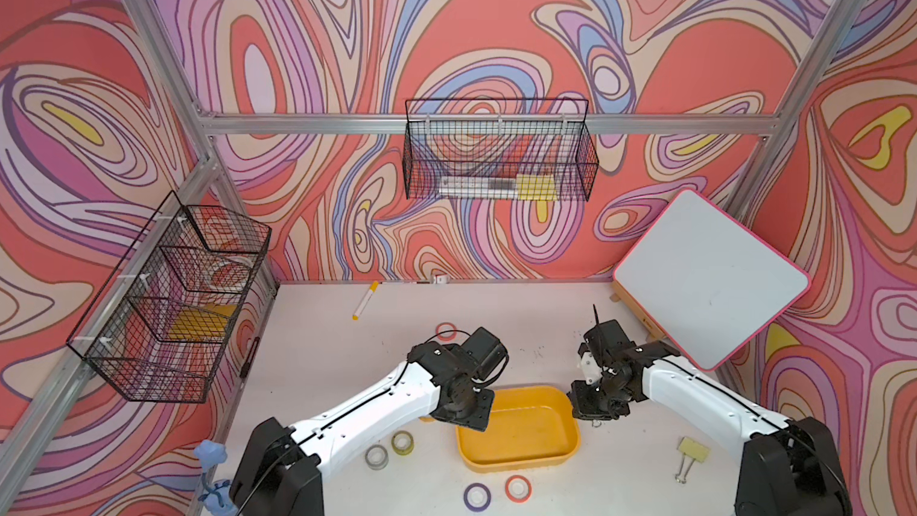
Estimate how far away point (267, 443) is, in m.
0.451
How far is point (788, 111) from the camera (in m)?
0.881
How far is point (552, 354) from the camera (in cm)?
107.6
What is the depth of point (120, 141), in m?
0.721
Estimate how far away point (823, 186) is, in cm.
81.8
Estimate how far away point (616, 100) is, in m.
0.905
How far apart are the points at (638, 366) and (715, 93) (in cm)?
64.8
